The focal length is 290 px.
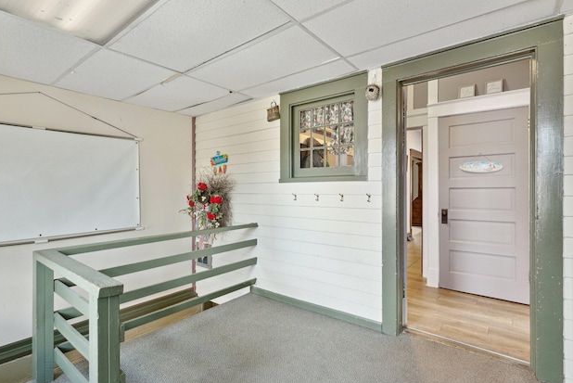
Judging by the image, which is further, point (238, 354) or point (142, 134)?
point (142, 134)

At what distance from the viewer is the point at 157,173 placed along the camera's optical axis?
12.4 ft

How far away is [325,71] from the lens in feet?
8.65

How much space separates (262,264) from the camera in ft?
11.3

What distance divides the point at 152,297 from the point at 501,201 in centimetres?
437

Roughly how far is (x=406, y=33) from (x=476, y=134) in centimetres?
211

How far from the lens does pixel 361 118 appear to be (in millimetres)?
2664

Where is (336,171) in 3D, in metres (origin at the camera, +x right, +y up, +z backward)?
(0.49, 0.20, -2.86)

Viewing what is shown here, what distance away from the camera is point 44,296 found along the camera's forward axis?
6.40 ft

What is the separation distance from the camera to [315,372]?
2045mm

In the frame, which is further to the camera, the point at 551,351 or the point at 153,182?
the point at 153,182

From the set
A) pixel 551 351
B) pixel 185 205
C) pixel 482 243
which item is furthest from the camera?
pixel 185 205

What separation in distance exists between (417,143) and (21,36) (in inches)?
296

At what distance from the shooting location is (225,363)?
85.4 inches

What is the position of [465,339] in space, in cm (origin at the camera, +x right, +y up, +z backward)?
(153, -126, -247)

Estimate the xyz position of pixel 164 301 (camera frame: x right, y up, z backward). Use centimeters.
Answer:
(-159, -144, -376)

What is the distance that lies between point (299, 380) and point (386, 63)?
2545mm

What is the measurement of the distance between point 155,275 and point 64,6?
302cm

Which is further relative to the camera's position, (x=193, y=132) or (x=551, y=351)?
(x=193, y=132)

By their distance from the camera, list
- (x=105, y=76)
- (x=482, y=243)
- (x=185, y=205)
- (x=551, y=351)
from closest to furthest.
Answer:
1. (x=551, y=351)
2. (x=105, y=76)
3. (x=482, y=243)
4. (x=185, y=205)

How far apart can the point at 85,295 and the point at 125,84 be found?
89.7 inches

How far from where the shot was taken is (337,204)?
280cm

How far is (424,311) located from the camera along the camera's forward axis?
3.06 metres
